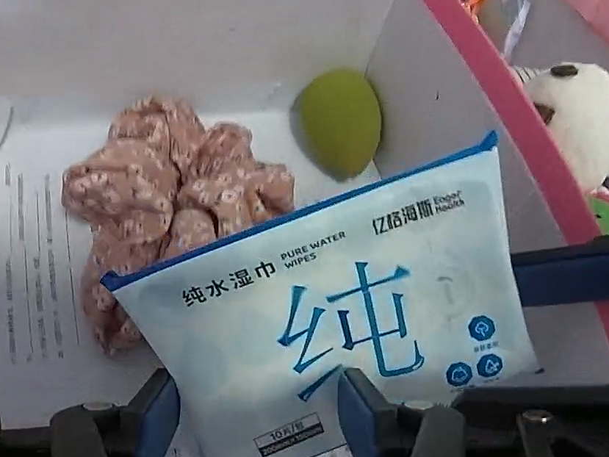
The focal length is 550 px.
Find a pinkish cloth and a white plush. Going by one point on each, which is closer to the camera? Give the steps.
Pinkish cloth: at (169, 186), depth ≈ 21.3 cm
White plush: at (581, 103), depth ≈ 25.5 cm
Depths: 21.3 < 25.5
Answer: pinkish cloth
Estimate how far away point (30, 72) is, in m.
0.221
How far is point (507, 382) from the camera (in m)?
0.150
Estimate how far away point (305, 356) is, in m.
0.155
